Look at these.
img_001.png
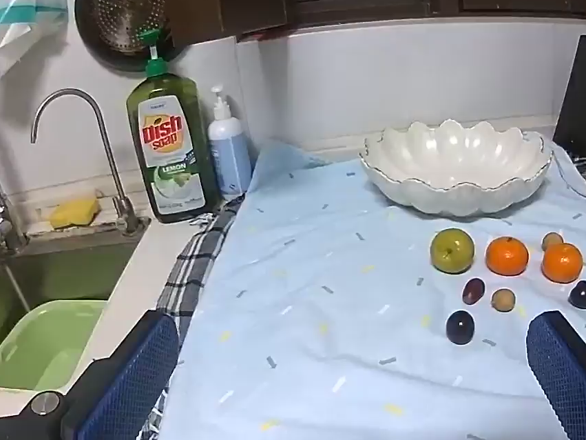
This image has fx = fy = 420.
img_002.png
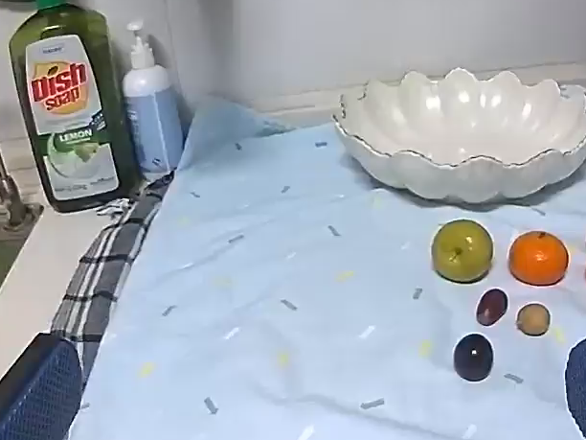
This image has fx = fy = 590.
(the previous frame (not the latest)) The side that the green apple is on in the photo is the right.
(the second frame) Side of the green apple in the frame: right.
